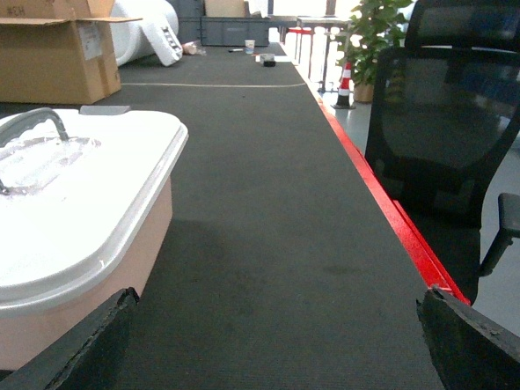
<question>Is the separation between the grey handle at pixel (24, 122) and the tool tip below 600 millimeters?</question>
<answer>yes</answer>
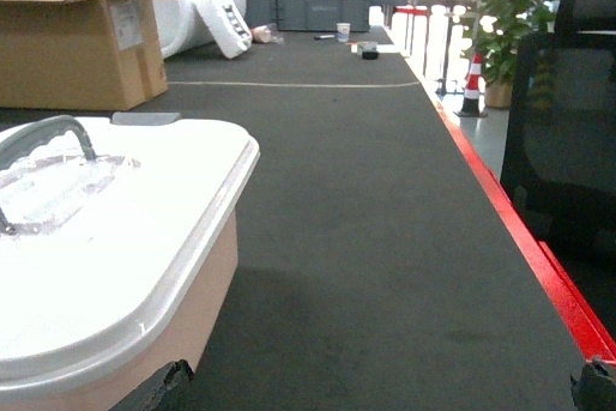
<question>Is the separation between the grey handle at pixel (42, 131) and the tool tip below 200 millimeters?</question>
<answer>no</answer>
